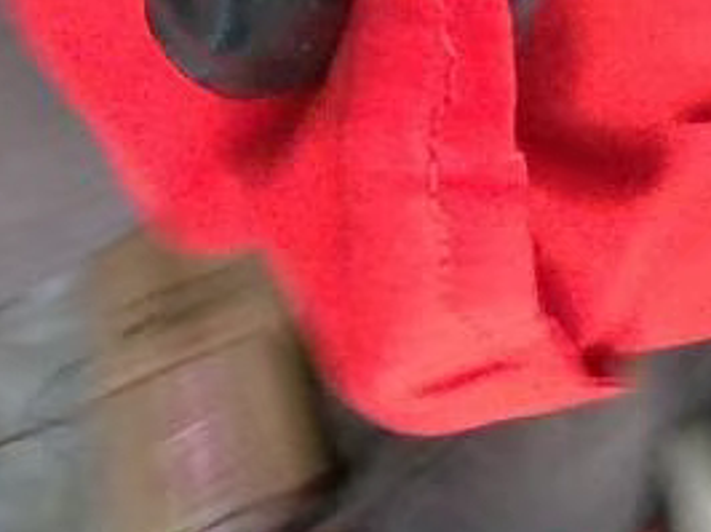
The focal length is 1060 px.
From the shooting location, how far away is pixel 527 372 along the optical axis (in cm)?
8.9

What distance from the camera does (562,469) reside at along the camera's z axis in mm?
876

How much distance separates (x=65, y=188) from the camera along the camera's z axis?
391mm

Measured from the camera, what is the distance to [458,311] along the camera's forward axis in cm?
7.9

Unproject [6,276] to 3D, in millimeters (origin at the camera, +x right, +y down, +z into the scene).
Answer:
(-136, 4, 416)

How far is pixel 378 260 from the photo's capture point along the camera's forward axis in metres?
0.076

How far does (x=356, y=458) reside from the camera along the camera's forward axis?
0.898 m

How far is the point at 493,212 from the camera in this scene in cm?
7.3

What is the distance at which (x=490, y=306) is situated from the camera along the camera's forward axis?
79 mm

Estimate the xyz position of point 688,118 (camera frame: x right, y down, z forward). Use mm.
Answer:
(35, -15, 110)

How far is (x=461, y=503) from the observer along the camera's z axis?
0.871 m
